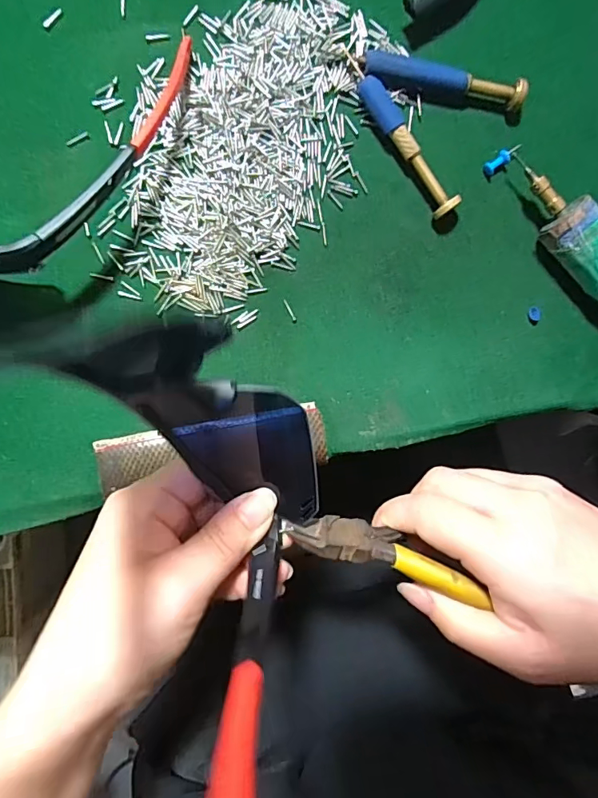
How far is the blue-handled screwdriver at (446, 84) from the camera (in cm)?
24.8
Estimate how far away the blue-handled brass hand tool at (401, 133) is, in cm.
24.8
